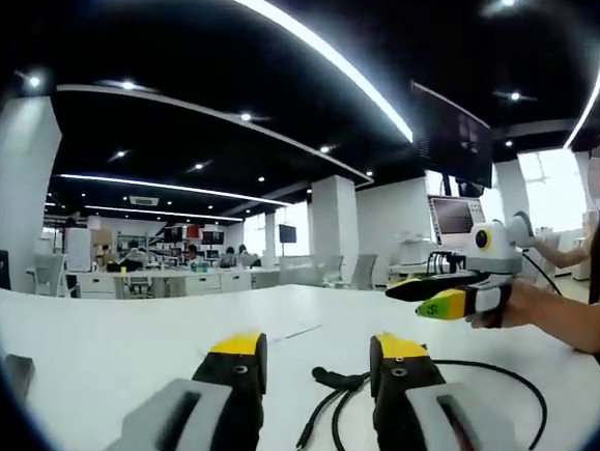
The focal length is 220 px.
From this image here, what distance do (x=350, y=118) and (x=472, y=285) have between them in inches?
122.77

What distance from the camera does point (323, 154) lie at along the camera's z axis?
356.6 centimetres

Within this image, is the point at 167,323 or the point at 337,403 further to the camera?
the point at 167,323

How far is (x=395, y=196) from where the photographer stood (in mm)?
4709

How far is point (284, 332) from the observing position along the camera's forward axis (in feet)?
1.44

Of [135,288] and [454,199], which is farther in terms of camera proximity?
[135,288]

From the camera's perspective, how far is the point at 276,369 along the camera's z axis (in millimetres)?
273

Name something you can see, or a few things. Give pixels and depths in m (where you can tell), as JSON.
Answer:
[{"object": "black charging cable", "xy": [319, 404]}, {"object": "monitor", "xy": [453, 219], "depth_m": 0.754}, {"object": "white table", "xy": [121, 338]}]

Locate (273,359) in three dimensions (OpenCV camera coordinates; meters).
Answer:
(-0.047, 0.218, 0.309)

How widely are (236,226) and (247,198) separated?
3.243 ft

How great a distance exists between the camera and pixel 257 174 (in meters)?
4.55

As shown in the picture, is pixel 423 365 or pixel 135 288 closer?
pixel 423 365

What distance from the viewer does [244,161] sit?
3.94 m

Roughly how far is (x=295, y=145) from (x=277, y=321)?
10.176 feet

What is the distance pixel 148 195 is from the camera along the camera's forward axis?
15.524 feet

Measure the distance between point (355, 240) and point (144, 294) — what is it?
14.215 ft

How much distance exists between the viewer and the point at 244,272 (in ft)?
7.91

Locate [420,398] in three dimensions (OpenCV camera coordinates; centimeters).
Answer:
(3.7, 5.5, 4.5)
